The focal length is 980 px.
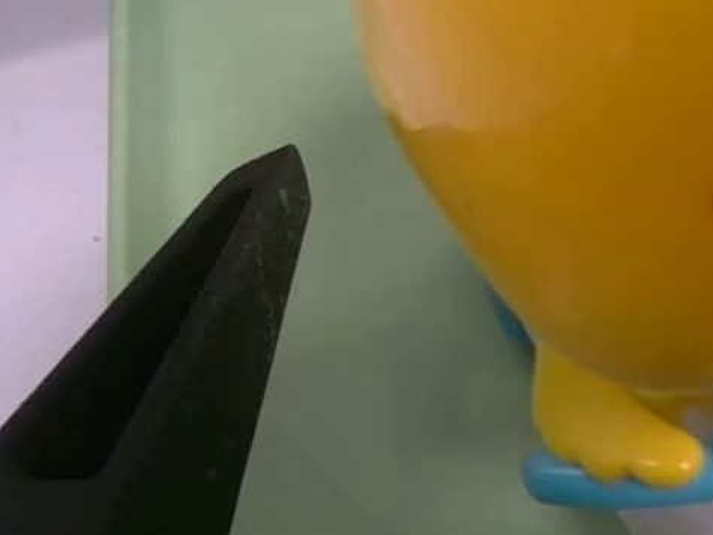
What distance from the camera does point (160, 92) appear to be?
0.609 ft

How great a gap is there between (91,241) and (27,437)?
102 millimetres

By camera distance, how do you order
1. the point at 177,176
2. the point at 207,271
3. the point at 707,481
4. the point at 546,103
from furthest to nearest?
the point at 177,176 > the point at 207,271 > the point at 707,481 > the point at 546,103

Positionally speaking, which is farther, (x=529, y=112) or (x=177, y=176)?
(x=177, y=176)

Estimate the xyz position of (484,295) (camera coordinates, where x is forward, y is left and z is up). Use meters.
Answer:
(0.154, -0.020, -0.004)

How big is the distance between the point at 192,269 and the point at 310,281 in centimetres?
6.1

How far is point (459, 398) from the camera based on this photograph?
0.488ft

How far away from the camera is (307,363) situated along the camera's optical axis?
15.9 cm

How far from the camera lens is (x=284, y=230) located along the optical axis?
119mm

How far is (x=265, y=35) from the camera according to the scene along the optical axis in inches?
7.41

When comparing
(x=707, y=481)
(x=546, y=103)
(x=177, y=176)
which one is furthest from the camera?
(x=177, y=176)

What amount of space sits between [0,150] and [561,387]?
142 mm

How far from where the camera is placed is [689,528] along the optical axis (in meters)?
0.09

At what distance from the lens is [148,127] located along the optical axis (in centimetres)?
18.1

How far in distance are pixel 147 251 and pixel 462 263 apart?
0.05 m

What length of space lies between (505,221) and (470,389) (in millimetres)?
88

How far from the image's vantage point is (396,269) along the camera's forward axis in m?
0.16

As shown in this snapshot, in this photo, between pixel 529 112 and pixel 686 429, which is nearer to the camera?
pixel 529 112

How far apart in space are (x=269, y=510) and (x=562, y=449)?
7.4 cm

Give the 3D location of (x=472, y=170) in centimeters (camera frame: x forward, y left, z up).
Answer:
(6.4, -0.8, 0.6)

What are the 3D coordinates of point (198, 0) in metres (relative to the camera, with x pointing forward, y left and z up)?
(0.195, 0.029, 0.051)

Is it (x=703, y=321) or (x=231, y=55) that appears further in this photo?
(x=231, y=55)

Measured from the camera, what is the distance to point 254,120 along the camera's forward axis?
18.1cm
